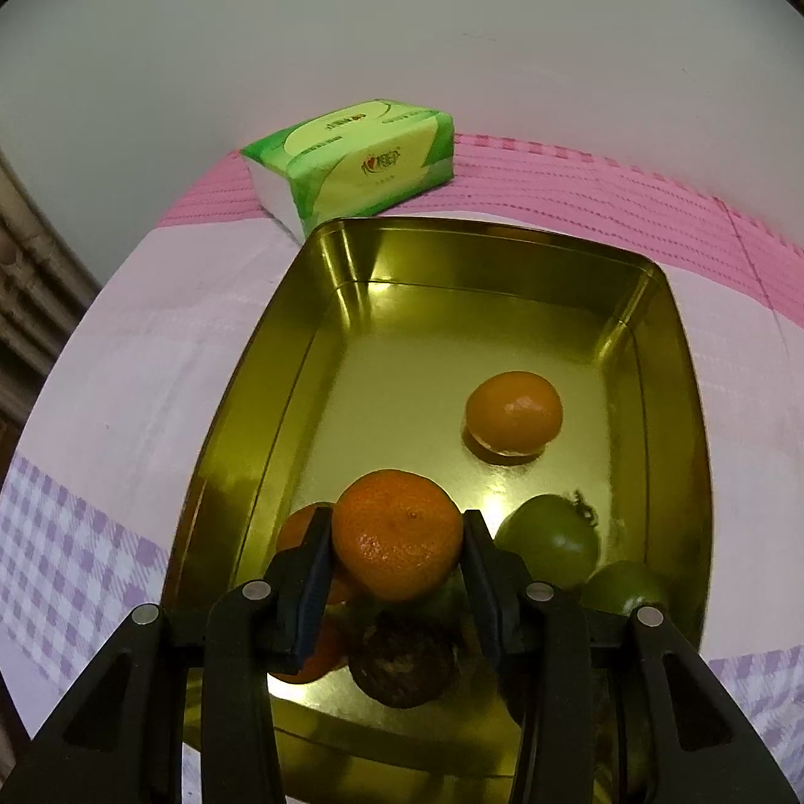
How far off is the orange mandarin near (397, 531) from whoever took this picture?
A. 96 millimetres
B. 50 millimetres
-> A
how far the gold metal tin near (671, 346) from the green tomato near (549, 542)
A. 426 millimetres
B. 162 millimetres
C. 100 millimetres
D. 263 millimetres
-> C
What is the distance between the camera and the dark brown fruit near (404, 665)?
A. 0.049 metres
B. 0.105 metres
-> B
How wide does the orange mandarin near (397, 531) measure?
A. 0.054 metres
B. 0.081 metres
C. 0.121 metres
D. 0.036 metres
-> D
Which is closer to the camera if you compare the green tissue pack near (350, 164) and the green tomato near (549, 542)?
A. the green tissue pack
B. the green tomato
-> B
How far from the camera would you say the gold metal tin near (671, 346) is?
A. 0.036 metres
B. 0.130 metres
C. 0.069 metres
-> B
